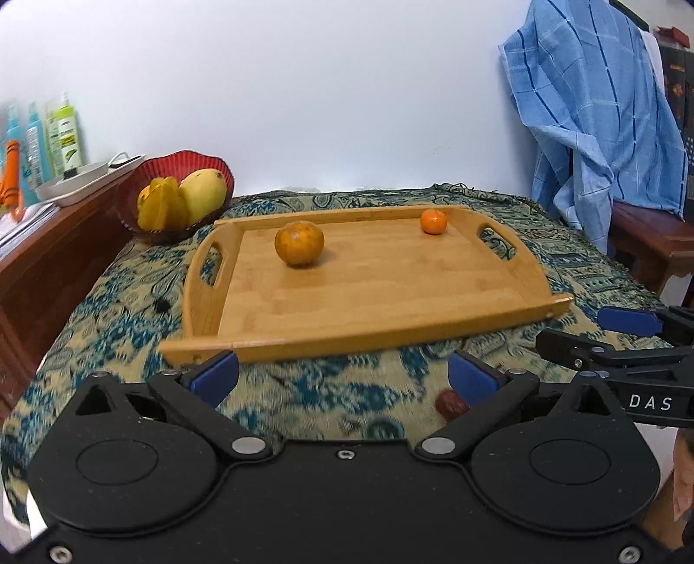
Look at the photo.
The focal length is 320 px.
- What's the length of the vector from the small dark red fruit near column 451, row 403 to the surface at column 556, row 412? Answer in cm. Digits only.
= 14.9
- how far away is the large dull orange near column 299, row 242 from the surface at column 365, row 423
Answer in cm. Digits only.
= 19.2
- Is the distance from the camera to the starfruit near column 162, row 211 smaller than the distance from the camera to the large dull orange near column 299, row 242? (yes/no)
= no
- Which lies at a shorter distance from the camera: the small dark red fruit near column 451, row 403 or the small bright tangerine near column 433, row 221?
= small dark red fruit
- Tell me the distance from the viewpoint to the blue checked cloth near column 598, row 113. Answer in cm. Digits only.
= 52.4
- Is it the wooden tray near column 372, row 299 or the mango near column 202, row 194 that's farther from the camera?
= mango
